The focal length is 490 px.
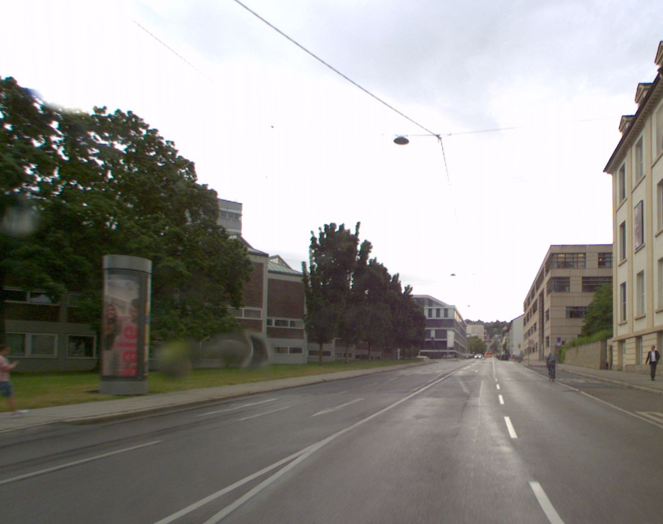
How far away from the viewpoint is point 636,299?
31206 mm

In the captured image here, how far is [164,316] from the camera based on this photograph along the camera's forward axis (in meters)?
31.4

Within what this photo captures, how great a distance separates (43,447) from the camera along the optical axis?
977 centimetres

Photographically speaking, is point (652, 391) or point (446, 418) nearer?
point (446, 418)

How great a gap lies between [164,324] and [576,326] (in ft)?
192

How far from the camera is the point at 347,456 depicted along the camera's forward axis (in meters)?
7.04

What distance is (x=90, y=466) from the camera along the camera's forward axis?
7.72 metres

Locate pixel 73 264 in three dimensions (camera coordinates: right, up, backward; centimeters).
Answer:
(-1275, -46, -2948)

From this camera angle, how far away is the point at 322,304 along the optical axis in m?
48.6

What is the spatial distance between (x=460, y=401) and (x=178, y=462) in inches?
371

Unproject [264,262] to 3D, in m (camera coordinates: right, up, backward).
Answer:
(-5.44, -0.30, -46.92)

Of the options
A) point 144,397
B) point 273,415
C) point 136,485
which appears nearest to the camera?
point 136,485

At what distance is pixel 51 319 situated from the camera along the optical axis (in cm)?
3922

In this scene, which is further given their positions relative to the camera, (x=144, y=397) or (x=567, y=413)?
(x=144, y=397)

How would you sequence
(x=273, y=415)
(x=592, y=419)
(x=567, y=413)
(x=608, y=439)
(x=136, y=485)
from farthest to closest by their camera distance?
(x=273, y=415) > (x=567, y=413) > (x=592, y=419) > (x=608, y=439) > (x=136, y=485)

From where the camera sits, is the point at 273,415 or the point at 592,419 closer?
the point at 592,419

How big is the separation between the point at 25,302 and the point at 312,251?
22.0 meters

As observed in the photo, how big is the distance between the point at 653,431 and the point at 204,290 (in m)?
37.1

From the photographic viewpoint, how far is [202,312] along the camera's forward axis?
35.0 metres

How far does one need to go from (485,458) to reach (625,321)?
33729mm

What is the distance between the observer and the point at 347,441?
841 cm

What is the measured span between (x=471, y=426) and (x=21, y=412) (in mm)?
10467

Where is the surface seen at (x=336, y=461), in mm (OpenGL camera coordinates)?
(68, -2763, -6773)
